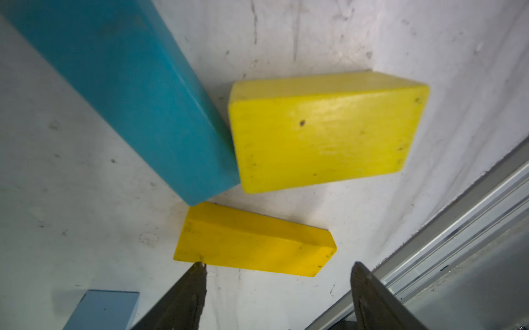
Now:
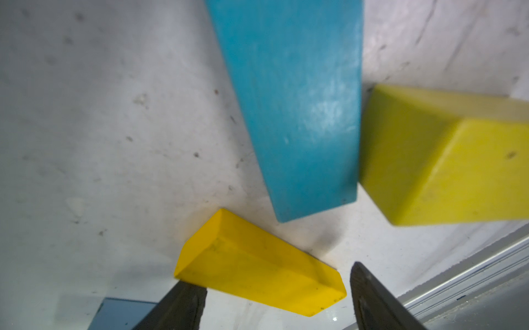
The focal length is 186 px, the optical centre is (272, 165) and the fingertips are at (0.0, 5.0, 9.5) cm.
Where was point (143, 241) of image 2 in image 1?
[100, 236]
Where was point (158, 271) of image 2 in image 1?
[122, 261]
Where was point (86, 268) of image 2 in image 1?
[63, 264]
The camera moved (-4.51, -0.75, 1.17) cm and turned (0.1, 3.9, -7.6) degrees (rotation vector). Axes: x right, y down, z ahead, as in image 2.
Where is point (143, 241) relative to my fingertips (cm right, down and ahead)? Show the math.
In image 1: (100, 236)
Lens distortion: small
With the camera's turn undone = (100, 236) rotated by (-0.1, -3.9, 7.6) degrees = (66, 216)
Disparity in x = 66 - 143 = -77 px
Pixels from centre = 66 - 272 = -206 px
Depth = (focal length * move right - pixels from centre * move ahead) / disparity = (186 * (-4.51) - (-206) * 1.17) / (-77) = (-838.86 - (-241.02)) / (-77) = -597.84 / (-77) = 7.8 cm
Right of the camera ~ -5.5 cm
Down from the camera ~ 3.0 cm
From the fingertips = (right, down, depth) - fingertips = (-5.5, 3.0, 7.8) - (0.0, 5.0, 9.5) = (-5.5, -2.0, -1.7) cm
Would the fingertips close on that exact spot? no
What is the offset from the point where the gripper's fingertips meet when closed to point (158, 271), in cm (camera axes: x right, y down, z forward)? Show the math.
In image 1: (122, 261)
Lens distortion: small
With the camera's turn undone = (122, 261) rotated by (-0.1, -3.9, 7.6) degrees = (87, 245)
Disparity in x = 87 - 158 = -71 px
Pixels from centre = 87 - 272 = -185 px
Depth = (focal length * move right - pixels from centre * move ahead) / disparity = (186 * (-4.51) - (-185) * 1.17) / (-71) = (-838.86 - (-216.45)) / (-71) = -622.41 / (-71) = 8.8 cm
Right of the camera ~ -5.5 cm
Down from the camera ~ 4.7 cm
From the fingertips = (right, down, depth) - fingertips = (-5.5, 4.7, 8.8) - (0.0, 5.0, 9.5) = (-5.5, -0.3, -0.7) cm
Would the fingertips close on that exact spot? no
